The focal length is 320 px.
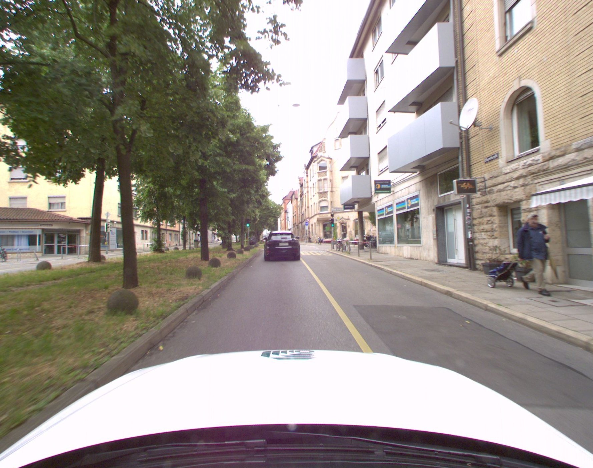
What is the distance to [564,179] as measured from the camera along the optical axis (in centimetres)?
773

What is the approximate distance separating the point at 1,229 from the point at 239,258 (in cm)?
2263

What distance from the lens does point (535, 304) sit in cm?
637

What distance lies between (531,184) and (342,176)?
43.7 meters

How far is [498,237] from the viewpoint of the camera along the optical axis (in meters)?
10.2

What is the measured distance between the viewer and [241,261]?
613 inches

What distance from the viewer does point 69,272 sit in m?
10.8

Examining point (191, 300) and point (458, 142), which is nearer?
point (191, 300)

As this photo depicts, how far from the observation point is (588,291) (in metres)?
7.27

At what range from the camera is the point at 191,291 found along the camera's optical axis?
24.6ft

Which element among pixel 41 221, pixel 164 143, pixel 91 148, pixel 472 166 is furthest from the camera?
pixel 41 221

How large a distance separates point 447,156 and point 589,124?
6087 mm

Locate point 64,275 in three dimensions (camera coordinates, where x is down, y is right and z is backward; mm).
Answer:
(1335, -7580, -10262)

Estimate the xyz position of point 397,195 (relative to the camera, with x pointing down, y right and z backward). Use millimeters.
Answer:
(-2161, 5634, -18394)

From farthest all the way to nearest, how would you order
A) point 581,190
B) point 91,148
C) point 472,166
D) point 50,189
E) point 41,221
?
1. point 50,189
2. point 41,221
3. point 472,166
4. point 91,148
5. point 581,190

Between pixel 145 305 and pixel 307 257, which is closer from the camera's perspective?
pixel 145 305

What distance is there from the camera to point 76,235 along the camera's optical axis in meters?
30.0

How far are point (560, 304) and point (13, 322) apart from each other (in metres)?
9.28

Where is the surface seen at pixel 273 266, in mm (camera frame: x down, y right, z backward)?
(1449, -1100, -14770)

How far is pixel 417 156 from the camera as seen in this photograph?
12738 millimetres

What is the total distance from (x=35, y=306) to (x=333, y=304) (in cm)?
549

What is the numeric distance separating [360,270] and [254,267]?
4576mm

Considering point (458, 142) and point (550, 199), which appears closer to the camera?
point (550, 199)
